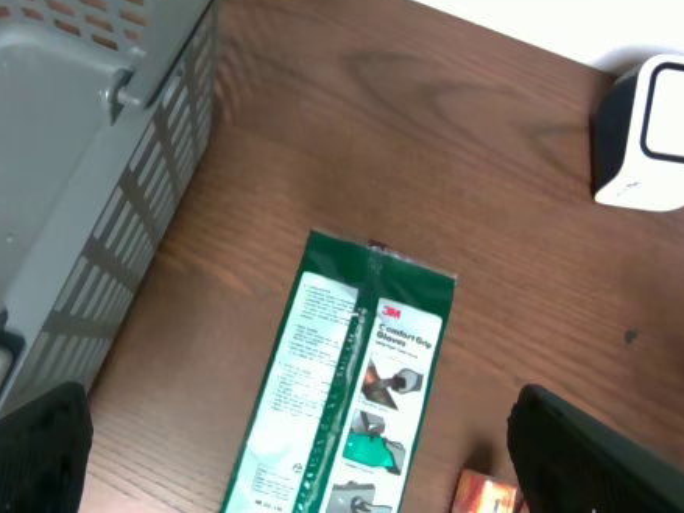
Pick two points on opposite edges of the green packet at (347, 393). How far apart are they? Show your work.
Actual size ≈ 13.5 cm
Edge pixels: (268, 368), (422, 417)
Apparent size = √((422 - 268)² + (417 - 368)²) = 162 px
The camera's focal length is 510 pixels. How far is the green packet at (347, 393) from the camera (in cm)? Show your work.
Depth = focal length · actual size / apparent size = 510 · 13.5 / 162 = 42.5 cm
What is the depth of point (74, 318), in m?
0.249
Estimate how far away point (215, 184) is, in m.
0.465
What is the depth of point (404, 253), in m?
0.463
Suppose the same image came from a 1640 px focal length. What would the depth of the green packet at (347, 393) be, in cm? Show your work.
Depth = focal length · actual size / apparent size = 1640 · 13.5 / 162 = 136.7 cm
